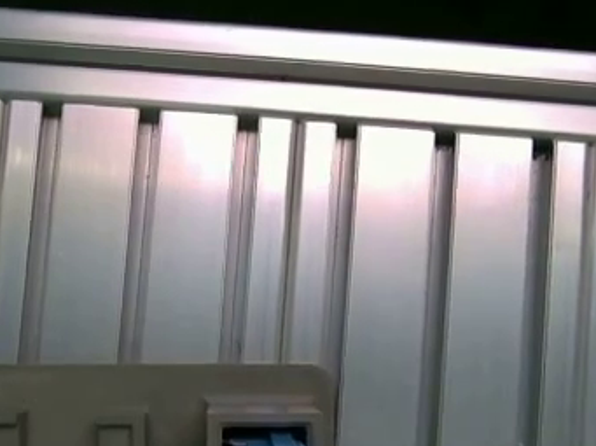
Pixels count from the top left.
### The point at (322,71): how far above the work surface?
0.0 cm

